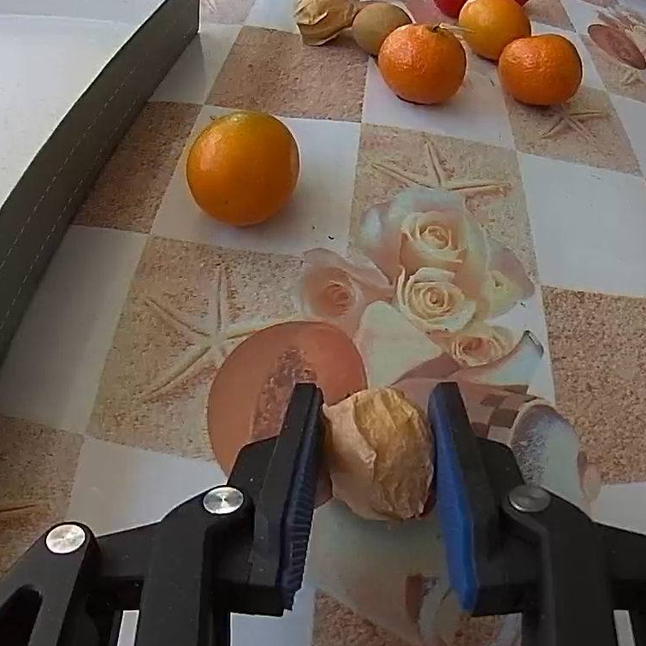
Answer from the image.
- The wrinkled tan fruit @ (378, 18) stays where it is. Does the orange @ (245, 157) need to be moved left or right to reach it?
- Right.
- Image-space vertical direction needed to move the wrinkled tan fruit @ (378, 18) onto the orange @ (245, 157): up or down?
- Down.
- Does moving the orange @ (245, 157) to where the wrinkled tan fruit @ (378, 18) is mean moving it farther from the camera or closer to the camera?
- Farther.
- Is the orange @ (245, 157) less broad than 70 millimeters?
- Yes.
